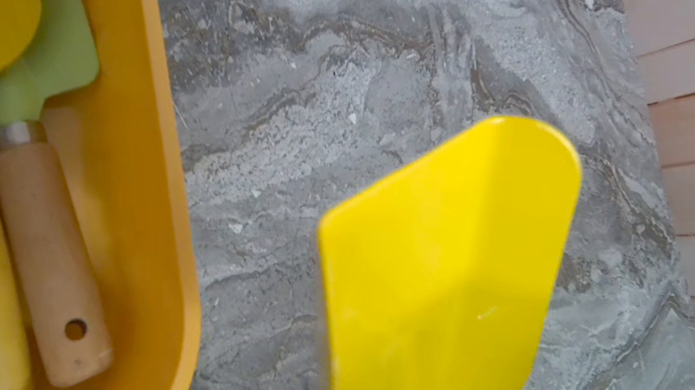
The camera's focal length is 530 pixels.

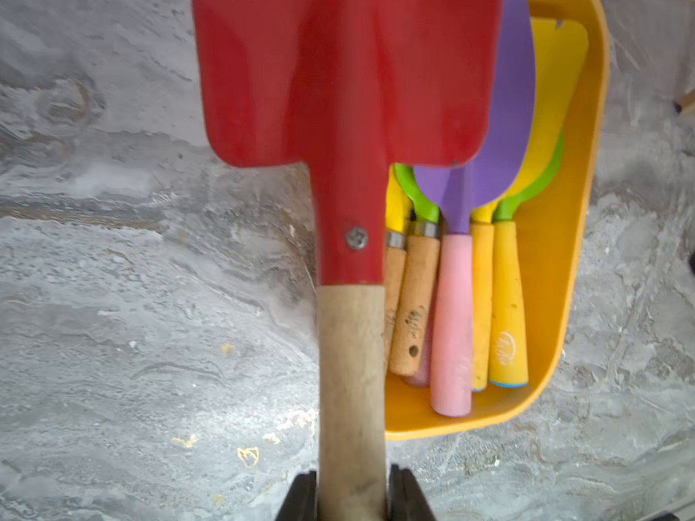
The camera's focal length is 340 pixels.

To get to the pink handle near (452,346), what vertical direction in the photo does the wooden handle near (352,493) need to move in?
up
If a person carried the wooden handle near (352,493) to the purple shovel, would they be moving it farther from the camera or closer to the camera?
farther
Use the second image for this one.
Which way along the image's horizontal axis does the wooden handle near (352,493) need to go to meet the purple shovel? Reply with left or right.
right
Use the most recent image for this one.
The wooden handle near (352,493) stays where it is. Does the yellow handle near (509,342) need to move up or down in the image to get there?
down
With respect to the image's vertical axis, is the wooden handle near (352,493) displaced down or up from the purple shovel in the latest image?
down
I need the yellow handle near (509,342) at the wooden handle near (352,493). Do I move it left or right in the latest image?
left
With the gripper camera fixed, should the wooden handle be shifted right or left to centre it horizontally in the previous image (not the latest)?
right
